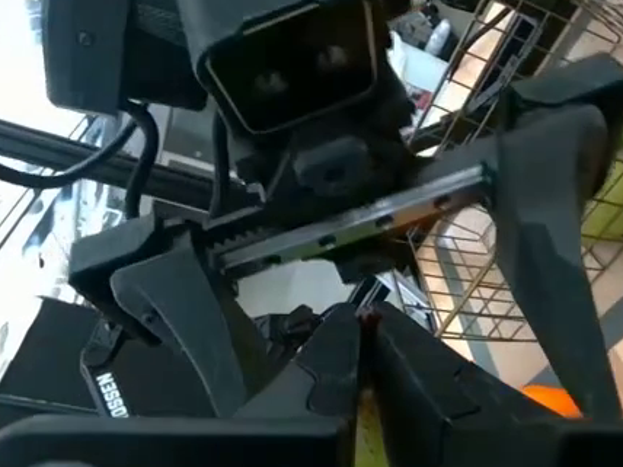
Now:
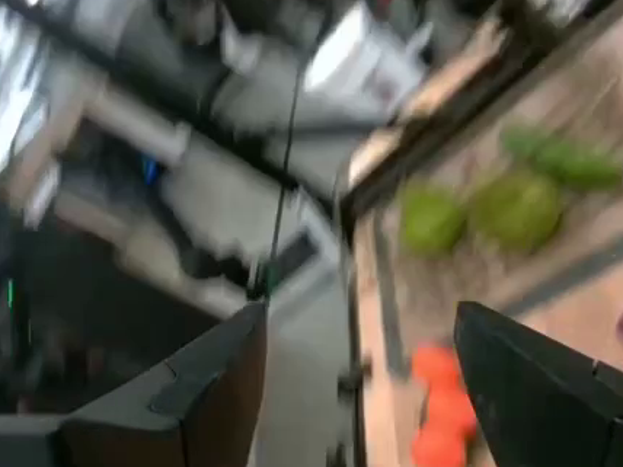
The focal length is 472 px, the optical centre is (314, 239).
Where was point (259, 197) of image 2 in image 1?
hidden
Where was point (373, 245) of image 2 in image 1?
[440, 269]
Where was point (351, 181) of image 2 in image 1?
hidden
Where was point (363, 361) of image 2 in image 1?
hidden
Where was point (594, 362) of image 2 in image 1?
on the gripper
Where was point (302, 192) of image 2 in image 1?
hidden
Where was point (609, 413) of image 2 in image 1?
on the gripper
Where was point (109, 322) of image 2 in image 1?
hidden
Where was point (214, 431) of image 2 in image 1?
on the gripper
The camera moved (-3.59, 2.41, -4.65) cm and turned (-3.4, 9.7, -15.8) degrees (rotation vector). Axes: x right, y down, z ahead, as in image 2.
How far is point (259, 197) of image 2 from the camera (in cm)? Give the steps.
In image 1: hidden, so can't triangulate
Depth ≈ 389.7 cm
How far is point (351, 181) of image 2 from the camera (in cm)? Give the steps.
In image 1: hidden, so can't triangulate
Depth ≈ 78.2 cm
